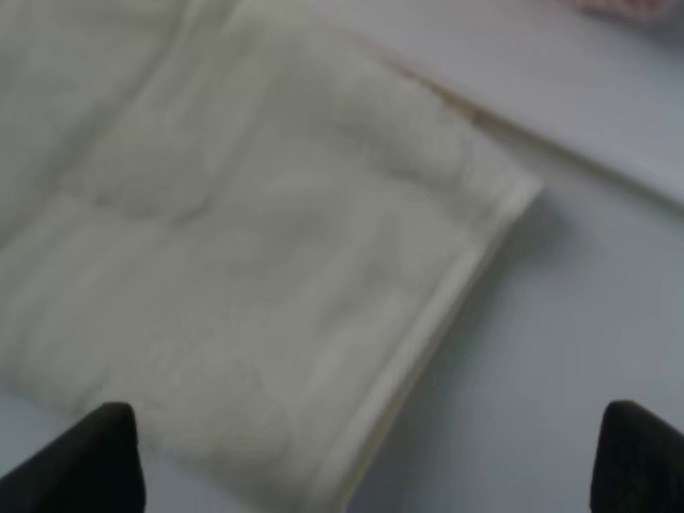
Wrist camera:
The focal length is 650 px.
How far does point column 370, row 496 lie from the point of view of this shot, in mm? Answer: 182
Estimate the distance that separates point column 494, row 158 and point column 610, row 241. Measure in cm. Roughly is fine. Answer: 4
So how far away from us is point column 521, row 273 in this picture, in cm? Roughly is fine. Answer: 19
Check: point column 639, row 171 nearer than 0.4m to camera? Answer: yep
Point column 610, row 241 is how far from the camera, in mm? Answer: 188
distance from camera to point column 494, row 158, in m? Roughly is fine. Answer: 0.18
